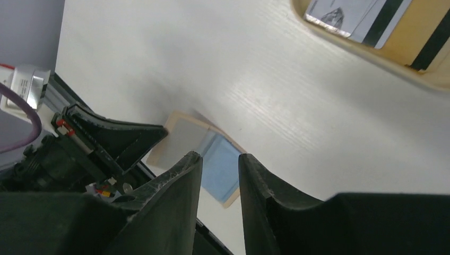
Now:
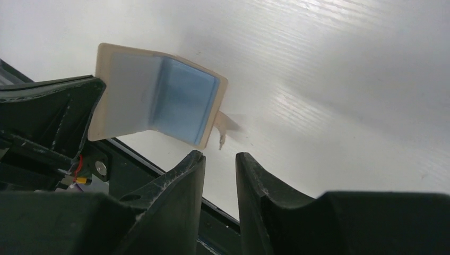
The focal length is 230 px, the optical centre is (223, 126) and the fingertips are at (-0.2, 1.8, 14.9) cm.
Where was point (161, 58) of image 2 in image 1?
[214, 133]
